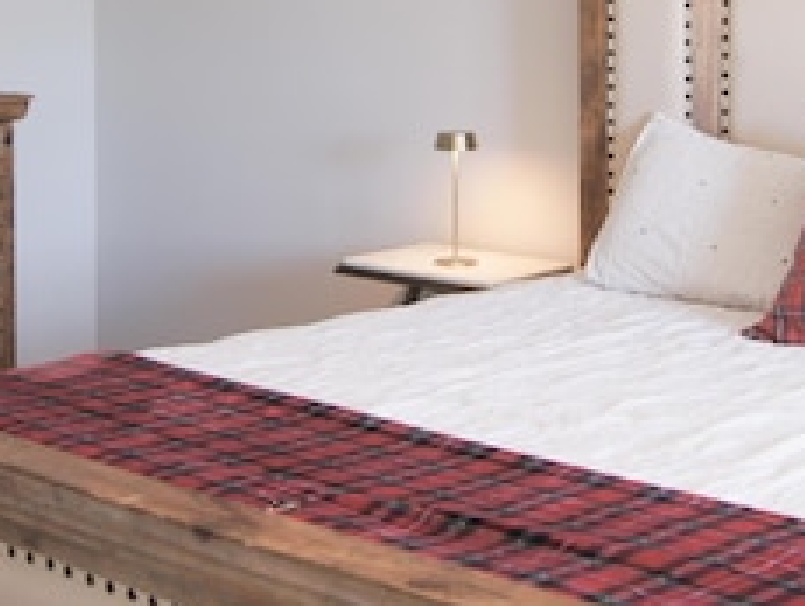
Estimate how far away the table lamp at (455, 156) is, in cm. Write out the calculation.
Edges: (455, 128), (455, 269)
Actual size ≈ 32.4 cm
Size in pixels = 269 - 128 = 141 px
Focal length ≈ 1900 px
Depth = focal length * actual size / size in pixels = 1900 * 32.4 / 141 = 436.6 cm
